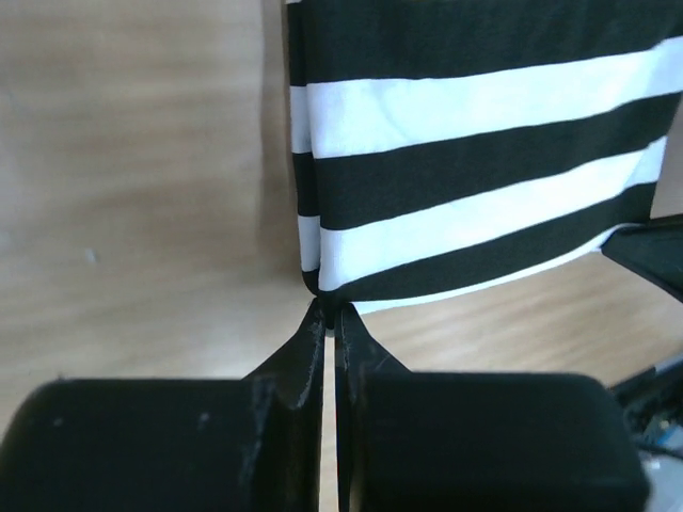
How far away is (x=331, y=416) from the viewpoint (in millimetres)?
93

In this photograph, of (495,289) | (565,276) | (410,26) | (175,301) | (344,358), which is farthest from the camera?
(565,276)

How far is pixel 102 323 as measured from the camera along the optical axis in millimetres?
133

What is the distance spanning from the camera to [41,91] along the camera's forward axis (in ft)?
0.325

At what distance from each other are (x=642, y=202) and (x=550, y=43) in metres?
0.096

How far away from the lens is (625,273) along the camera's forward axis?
0.259 metres

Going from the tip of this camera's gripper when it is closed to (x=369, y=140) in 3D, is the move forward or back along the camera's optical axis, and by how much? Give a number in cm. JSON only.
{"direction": "back", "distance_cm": 2.8}

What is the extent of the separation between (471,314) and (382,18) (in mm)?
148

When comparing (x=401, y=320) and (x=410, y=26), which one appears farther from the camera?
(x=401, y=320)

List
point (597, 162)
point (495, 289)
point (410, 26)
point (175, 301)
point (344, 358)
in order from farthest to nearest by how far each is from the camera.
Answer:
point (495, 289), point (597, 162), point (175, 301), point (410, 26), point (344, 358)

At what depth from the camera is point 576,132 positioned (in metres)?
0.157

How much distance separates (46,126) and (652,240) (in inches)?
8.89

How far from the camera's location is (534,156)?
154mm

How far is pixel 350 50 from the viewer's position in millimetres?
109

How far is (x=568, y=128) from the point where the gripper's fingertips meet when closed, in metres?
0.110

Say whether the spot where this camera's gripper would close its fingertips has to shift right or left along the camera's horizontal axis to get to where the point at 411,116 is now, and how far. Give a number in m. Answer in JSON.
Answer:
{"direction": "right", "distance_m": 0.024}

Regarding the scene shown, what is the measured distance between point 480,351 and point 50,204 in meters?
0.207

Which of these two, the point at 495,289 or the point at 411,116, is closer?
the point at 411,116

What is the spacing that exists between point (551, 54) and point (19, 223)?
0.168m

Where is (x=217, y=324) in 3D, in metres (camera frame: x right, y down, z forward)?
(-0.045, 0.024, 0.151)

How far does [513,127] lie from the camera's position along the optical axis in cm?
14.4

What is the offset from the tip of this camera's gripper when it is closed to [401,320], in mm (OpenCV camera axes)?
(30, 10, 42)

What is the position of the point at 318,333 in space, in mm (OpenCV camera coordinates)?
(-6, 19, 109)

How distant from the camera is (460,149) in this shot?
5.46 inches

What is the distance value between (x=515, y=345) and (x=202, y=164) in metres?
0.203

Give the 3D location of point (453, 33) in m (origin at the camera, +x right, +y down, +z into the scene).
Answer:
(0.031, -0.064, 0.118)
